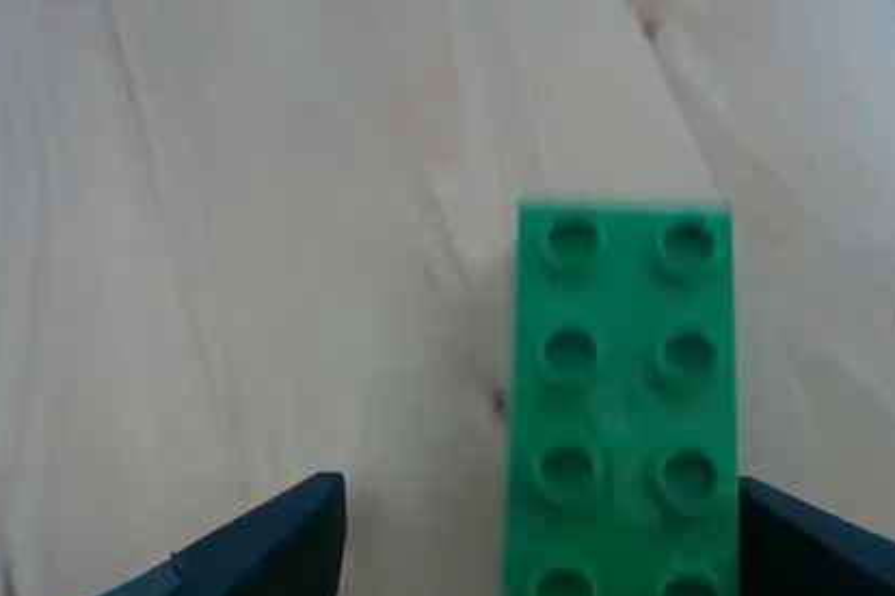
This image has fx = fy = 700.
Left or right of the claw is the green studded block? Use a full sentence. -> The lateral correction needed for the green studded block is to the right.
